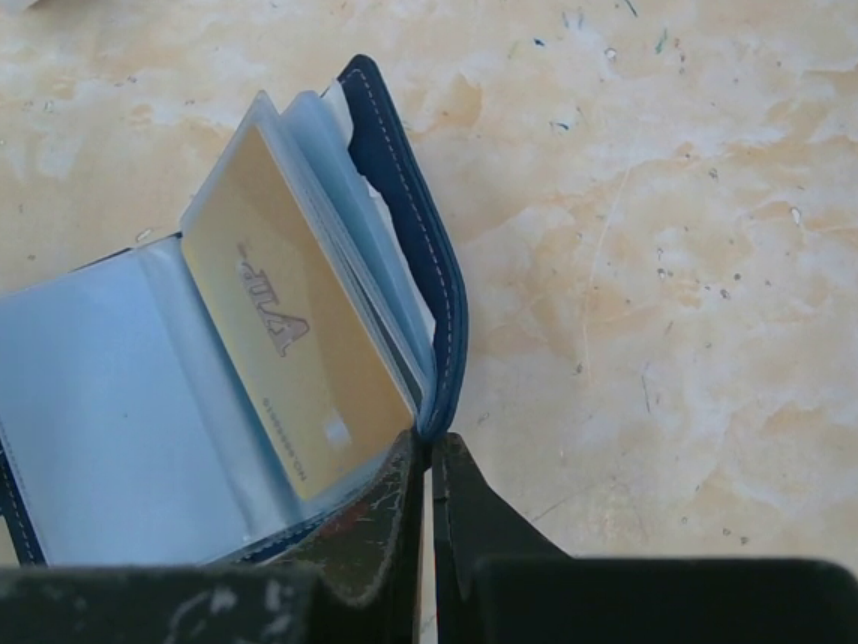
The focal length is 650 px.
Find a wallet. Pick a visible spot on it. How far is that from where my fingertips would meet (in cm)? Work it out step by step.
Where the fingertips would meet: pixel (434, 445), depth ≈ 14.9 cm
Wallet: pixel (201, 380), depth ≈ 18.8 cm
Ahead = object depth − fingertip depth = 18.8 − 14.9 = 3.9 cm
Right of the fingertips ≈ -6.9 cm
Down from the fingertips ≈ -1.3 cm
Straight-line distance = √(ahead² + right² + down²) = √(3.9² + (-6.9)² + (-1.3)²) = 8.0 cm
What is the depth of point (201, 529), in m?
0.178
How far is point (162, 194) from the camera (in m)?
0.209
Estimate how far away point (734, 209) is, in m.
0.215
